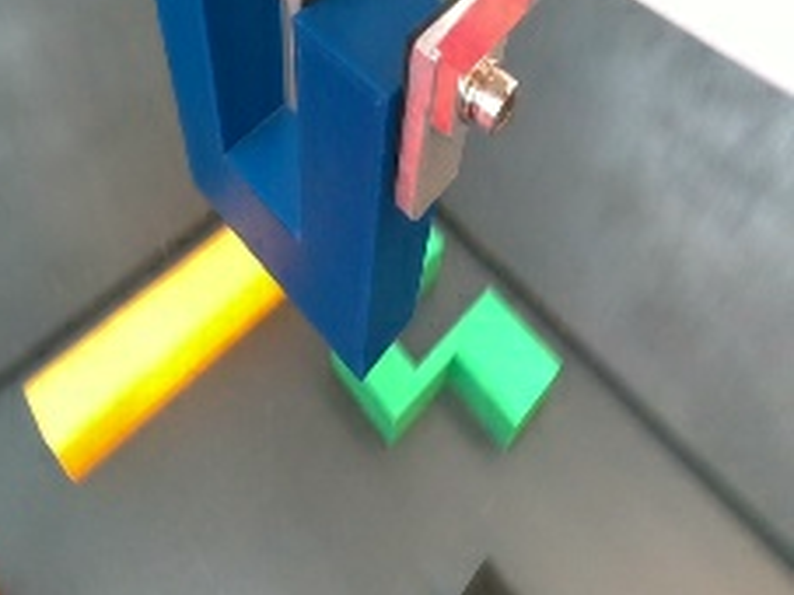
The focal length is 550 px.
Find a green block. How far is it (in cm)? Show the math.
Location: (498, 365)
Opposite edges: (372, 420), (546, 347)
Span in pixels = √((546 - 372)² + (420 - 347)²) = 189 px
Actual span ≈ 11.8 cm
Depth = focal length · actual span / span in pixels = 550 · 11.8 / 189 = 34.3 cm
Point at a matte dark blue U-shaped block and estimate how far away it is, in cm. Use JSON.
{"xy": [309, 190], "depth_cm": 16.6}
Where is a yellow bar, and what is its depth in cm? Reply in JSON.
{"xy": [92, 397], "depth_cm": 32.4}
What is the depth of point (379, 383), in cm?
34.0
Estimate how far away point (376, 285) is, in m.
0.167
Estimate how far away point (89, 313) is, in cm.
39.4
